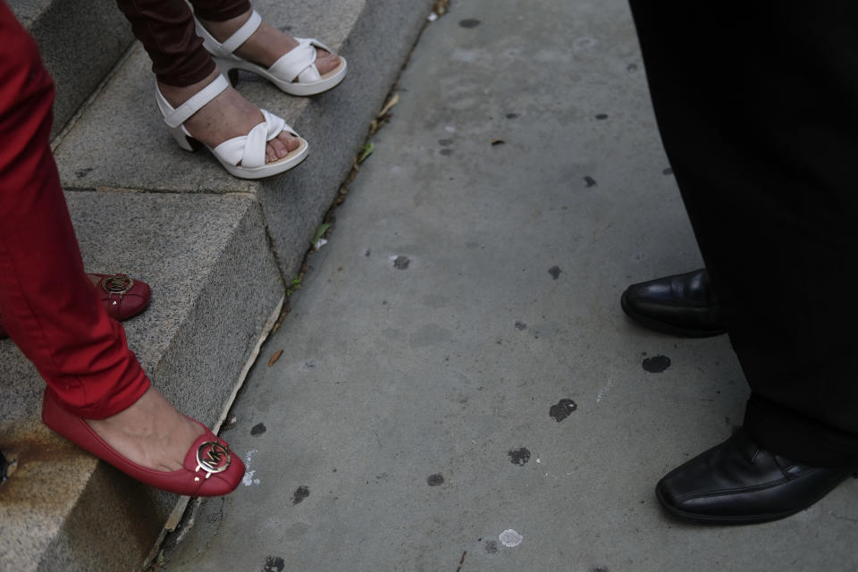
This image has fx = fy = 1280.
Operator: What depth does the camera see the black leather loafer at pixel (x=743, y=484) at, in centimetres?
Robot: 144
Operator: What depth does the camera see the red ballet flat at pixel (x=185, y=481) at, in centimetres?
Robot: 138
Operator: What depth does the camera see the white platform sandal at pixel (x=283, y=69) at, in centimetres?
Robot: 185
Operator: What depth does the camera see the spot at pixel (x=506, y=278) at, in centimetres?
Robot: 179
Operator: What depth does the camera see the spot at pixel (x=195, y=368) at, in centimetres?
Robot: 156
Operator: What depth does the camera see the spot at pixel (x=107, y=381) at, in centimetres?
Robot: 133
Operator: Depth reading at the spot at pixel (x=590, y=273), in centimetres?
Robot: 178
